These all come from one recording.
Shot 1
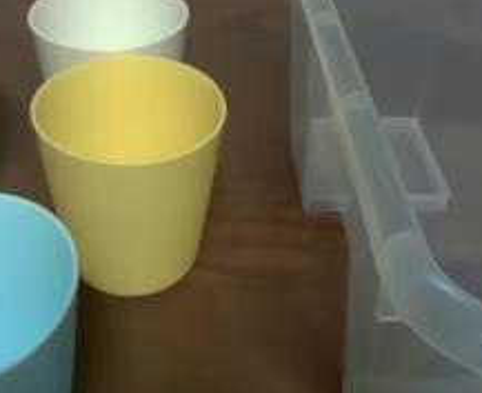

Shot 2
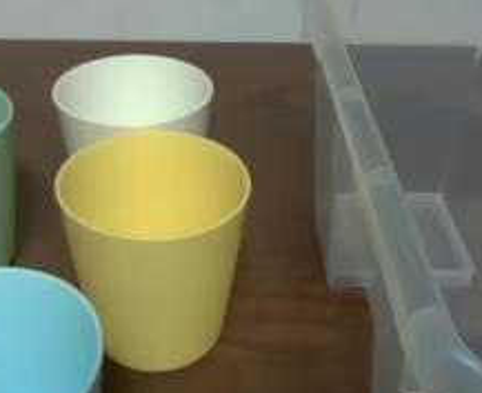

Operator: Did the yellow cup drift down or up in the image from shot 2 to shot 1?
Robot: up
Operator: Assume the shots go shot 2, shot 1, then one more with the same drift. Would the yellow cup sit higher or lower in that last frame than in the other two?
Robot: higher
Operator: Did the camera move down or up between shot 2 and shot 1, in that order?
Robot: down
